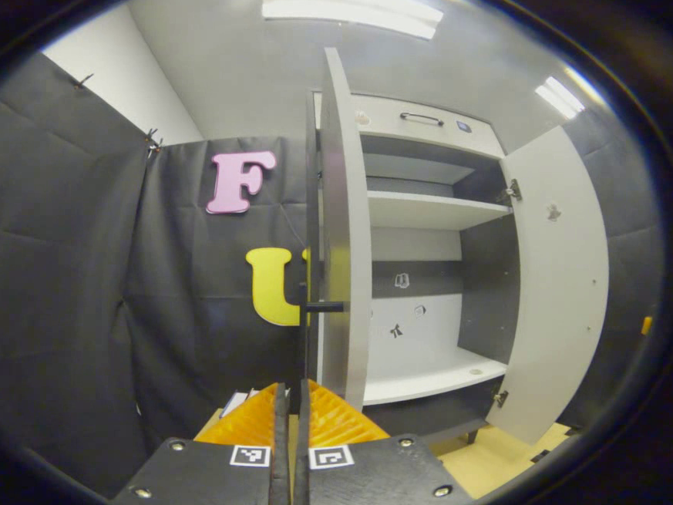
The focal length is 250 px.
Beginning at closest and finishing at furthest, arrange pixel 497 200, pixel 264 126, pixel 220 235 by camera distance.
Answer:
1. pixel 497 200
2. pixel 220 235
3. pixel 264 126

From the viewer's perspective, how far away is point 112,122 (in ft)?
1.968

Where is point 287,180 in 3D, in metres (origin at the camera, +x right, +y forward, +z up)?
(-0.180, 0.893, 0.317)

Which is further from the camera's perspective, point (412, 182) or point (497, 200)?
point (412, 182)

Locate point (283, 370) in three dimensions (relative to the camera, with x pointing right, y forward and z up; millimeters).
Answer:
(-178, 788, -489)

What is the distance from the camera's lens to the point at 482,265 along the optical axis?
0.683 meters

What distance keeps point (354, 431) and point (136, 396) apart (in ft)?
3.553

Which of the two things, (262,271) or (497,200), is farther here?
(262,271)

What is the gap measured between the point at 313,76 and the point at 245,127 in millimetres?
866

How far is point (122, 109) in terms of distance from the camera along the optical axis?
73.6 centimetres

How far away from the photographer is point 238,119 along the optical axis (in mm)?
1805

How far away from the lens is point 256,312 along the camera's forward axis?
2.563ft

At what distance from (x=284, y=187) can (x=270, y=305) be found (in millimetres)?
495

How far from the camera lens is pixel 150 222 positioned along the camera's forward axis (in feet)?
2.305

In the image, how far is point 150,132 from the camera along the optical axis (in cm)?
76.6

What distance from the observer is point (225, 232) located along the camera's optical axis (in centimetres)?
78.7

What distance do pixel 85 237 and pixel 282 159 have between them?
2.893 ft
